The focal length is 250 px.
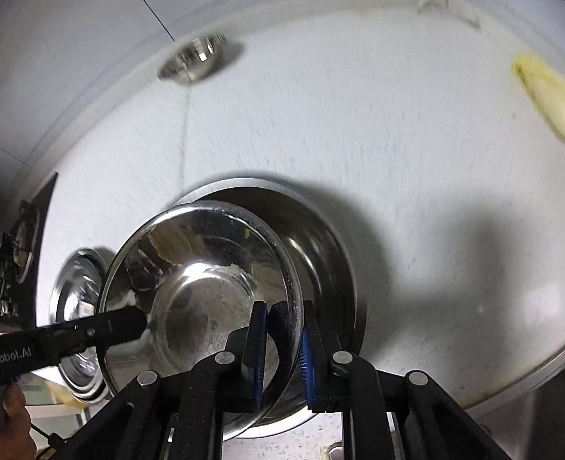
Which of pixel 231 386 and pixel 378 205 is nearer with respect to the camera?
pixel 231 386

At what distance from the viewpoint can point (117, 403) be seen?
1.90 inches

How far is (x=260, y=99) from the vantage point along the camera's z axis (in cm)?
26.7

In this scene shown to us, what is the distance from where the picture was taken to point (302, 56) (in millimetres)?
281

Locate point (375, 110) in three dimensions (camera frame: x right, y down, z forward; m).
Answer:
(0.095, -0.123, 0.221)

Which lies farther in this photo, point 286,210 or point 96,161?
point 96,161

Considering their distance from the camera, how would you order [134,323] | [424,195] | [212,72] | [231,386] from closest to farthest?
[231,386] < [134,323] < [424,195] < [212,72]

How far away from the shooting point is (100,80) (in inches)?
13.65

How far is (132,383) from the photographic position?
0.06 metres

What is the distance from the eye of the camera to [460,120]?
7.59 inches

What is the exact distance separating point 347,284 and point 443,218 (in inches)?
3.86

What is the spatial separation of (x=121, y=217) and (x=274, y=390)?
0.29 m

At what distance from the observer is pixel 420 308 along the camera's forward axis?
6.18 inches

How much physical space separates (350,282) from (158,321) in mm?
138

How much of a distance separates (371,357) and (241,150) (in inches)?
8.78

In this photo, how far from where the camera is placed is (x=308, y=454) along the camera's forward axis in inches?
5.21

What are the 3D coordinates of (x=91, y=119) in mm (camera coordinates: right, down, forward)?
(-454, -273, 420)

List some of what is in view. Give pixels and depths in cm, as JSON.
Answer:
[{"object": "small bowl", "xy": [199, 297], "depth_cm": 15.4}, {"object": "larger bowl", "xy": [317, 231], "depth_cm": 18.6}]
